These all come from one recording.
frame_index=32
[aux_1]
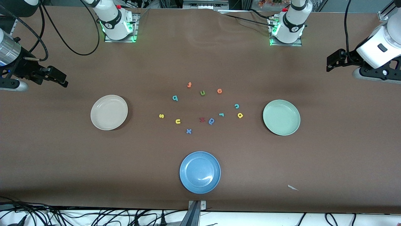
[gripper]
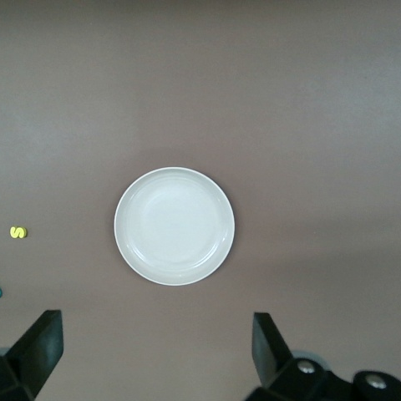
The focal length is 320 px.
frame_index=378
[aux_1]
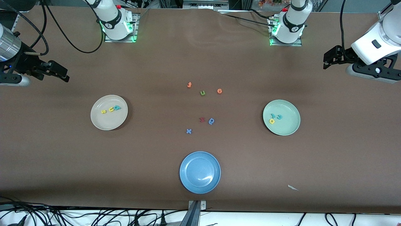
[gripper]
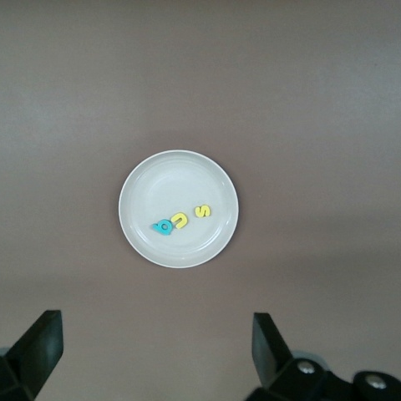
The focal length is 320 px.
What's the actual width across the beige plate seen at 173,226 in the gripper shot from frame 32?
Roughly 20.0 cm
